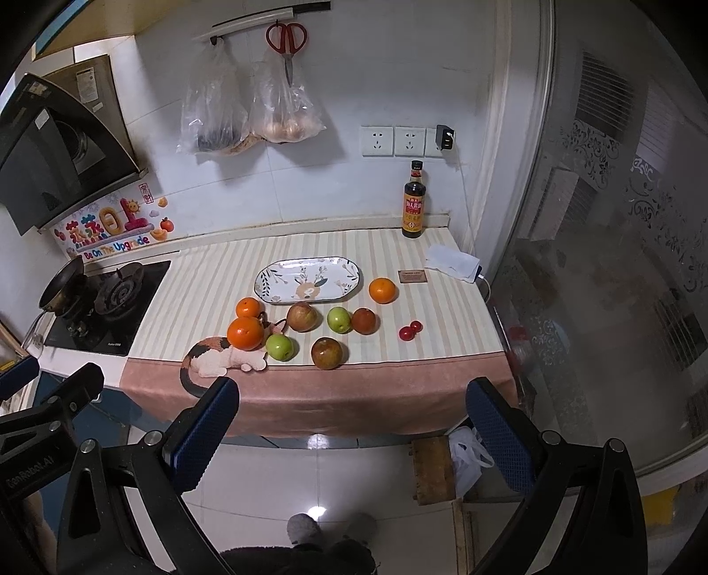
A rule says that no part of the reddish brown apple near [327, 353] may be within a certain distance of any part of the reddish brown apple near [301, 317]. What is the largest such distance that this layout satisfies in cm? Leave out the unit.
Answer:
6.1
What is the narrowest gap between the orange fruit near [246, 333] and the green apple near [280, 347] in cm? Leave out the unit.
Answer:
2.4
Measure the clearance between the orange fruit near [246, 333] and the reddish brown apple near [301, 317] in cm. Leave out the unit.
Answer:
5.5
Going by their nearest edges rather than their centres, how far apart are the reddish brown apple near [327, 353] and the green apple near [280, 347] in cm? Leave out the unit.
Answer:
5.0
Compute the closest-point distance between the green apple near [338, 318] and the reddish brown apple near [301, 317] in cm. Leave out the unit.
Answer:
2.7
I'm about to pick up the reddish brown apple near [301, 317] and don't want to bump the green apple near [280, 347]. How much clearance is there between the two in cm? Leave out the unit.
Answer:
3.5
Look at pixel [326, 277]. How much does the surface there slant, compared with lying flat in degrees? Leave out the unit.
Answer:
1
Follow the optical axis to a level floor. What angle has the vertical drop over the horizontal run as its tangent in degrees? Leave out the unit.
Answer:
47
